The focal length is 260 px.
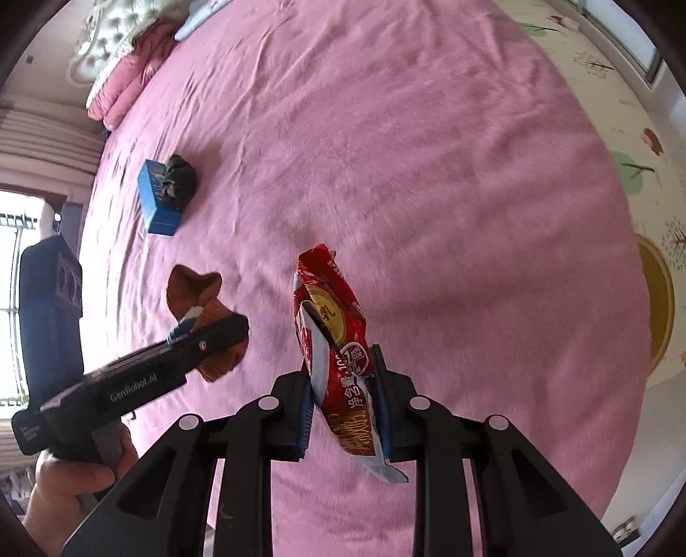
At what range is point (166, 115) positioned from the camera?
1.426 ft

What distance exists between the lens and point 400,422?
0.072m

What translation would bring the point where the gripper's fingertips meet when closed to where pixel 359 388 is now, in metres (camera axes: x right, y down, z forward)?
(0.005, -0.001, -0.042)

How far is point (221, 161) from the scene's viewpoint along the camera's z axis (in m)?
0.285

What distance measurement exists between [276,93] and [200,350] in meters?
0.299

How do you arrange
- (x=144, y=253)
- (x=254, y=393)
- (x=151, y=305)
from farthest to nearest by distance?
1. (x=144, y=253)
2. (x=151, y=305)
3. (x=254, y=393)

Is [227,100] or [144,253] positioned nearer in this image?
[227,100]

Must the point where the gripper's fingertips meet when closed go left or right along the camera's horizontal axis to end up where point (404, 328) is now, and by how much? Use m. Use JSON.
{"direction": "right", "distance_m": 0.042}

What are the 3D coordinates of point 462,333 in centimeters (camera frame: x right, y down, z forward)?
(8.0, 3.0, 16.0)

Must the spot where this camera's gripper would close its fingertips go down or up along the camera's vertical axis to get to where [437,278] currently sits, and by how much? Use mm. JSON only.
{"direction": "up", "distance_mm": 43}

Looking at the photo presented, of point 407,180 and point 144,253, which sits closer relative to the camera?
point 407,180

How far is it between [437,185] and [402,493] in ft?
0.797

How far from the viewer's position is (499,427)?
5.8 centimetres

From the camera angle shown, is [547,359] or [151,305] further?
[151,305]

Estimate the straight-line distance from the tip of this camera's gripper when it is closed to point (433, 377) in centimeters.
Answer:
7.6

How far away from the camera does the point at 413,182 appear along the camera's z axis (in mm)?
180

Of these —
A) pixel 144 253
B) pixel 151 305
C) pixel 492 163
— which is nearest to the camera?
pixel 492 163

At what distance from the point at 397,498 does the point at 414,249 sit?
20.1 cm

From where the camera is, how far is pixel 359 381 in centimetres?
8.7

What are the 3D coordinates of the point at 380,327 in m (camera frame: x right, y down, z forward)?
(0.027, 0.027, 0.184)

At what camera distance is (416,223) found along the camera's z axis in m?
0.178

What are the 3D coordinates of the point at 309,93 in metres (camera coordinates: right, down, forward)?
(-0.035, -0.214, 0.229)

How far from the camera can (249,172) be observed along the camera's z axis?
0.256 m

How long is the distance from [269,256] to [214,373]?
0.116 meters

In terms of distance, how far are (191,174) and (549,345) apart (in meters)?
0.430

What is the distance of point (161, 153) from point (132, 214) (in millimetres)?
158

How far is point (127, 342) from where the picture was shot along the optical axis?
0.410 meters
